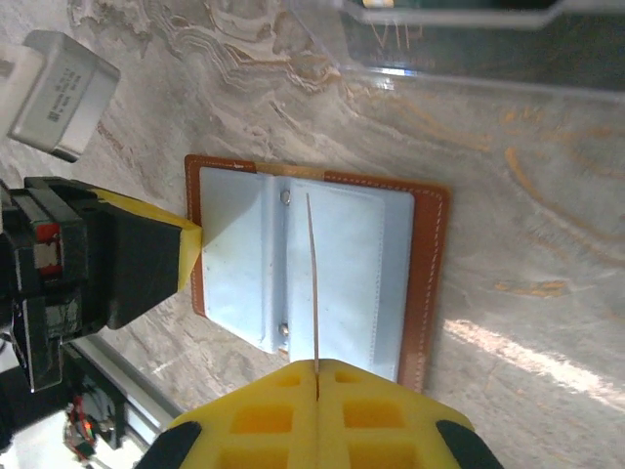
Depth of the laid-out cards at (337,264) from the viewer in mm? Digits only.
169
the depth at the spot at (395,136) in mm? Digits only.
154
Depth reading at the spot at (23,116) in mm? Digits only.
131
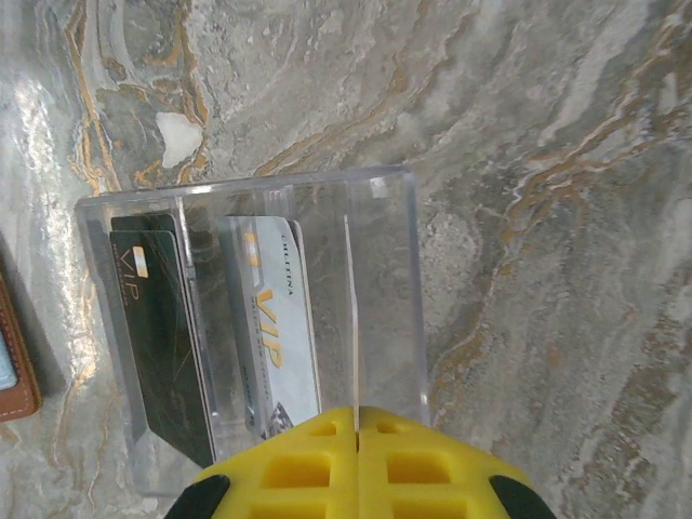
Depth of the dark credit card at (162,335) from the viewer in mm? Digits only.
148
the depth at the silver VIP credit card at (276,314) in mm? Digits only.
133
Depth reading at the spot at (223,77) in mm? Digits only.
165
